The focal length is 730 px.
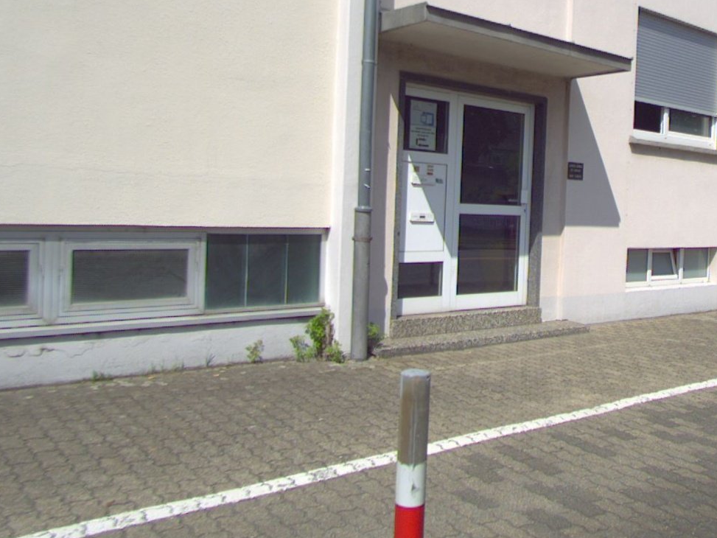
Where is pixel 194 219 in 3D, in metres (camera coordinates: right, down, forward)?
(-1.16, -0.35, 5.54)

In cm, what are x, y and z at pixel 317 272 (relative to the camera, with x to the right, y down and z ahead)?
(-32, 2, 625)

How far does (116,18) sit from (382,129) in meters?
2.23

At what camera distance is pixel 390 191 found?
253 inches

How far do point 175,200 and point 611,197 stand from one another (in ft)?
15.8

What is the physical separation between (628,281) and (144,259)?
5.51 m

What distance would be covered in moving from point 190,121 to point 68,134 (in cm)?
80

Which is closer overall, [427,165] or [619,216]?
[427,165]

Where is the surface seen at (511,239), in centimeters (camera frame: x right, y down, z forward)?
(169, -30, 792)

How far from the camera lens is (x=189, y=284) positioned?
556 centimetres

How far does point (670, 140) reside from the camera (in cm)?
854

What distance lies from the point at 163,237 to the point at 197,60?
4.09 ft

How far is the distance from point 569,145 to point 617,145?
76 centimetres

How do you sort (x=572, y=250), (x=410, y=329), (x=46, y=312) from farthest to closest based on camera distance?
1. (x=572, y=250)
2. (x=410, y=329)
3. (x=46, y=312)

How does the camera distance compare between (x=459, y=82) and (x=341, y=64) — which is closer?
(x=341, y=64)

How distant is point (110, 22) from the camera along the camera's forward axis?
202 inches

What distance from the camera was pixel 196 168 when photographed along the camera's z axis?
550cm

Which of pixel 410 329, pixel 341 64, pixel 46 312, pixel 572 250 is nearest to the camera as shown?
pixel 46 312

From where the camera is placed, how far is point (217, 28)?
5478 millimetres

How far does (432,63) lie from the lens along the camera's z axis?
6.52 metres

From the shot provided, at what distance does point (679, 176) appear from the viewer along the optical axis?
28.1 ft

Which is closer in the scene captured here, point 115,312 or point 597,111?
point 115,312

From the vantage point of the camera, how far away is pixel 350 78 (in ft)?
19.4
